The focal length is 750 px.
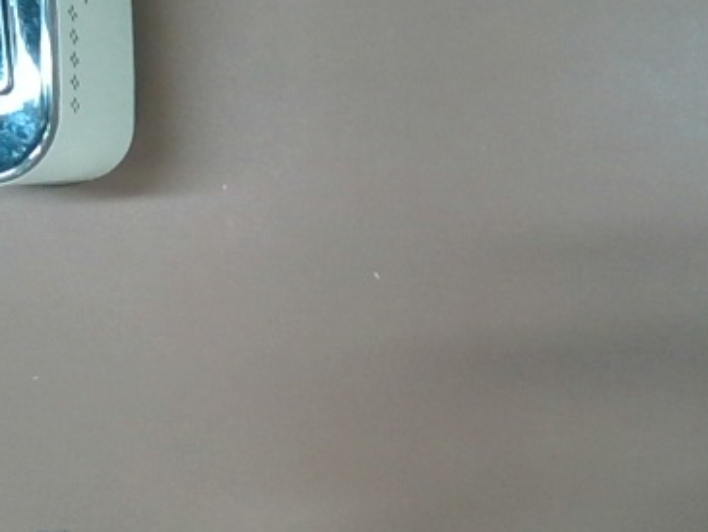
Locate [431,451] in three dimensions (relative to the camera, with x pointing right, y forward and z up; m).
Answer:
(0.065, 0.628, -0.156)

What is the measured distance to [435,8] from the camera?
0.581m

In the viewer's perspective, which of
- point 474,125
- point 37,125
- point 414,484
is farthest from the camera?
point 414,484

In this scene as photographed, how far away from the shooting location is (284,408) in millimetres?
623

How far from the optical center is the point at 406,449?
0.628m

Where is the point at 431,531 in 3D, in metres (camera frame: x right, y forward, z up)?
(0.066, 0.637, -0.228)

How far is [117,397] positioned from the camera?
0.622 metres

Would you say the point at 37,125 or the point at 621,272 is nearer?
the point at 37,125

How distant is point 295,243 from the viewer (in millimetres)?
605

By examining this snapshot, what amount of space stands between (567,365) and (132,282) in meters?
0.362

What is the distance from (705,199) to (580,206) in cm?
9.8

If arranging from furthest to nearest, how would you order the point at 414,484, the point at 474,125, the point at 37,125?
the point at 414,484, the point at 474,125, the point at 37,125

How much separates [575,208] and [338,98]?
8.10 inches

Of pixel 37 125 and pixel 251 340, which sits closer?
pixel 37 125

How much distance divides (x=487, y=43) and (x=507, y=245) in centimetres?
15.6

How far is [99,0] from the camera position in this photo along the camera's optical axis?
500mm

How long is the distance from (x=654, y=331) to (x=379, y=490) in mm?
263

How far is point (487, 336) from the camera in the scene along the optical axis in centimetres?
61.5

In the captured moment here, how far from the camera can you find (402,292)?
61.0cm

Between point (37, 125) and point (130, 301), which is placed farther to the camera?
point (130, 301)

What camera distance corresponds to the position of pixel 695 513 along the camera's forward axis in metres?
0.635

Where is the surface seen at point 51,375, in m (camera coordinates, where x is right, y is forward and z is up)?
(-0.253, 0.619, -0.092)

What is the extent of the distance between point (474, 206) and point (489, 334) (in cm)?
10.5
